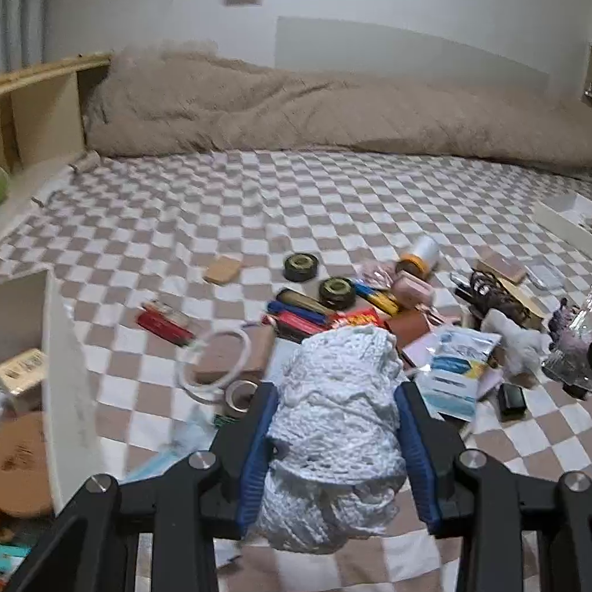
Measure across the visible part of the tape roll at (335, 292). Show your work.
True size ≈ 4.6 cm
Edge pixels: (318, 293), (356, 293)
Size in the image = 356 - 318 = 38 px
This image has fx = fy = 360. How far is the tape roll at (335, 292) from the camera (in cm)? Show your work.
Distance from the camera = focal length · true size / size in the image = 360 · 4.6 / 38 = 43.6 cm
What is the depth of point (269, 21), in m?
0.908
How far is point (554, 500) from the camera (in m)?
0.062
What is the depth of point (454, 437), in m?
0.085
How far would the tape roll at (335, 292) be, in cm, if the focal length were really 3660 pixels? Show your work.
Distance from the camera = focal length · true size / size in the image = 3660 · 4.6 / 38 = 443.1 cm
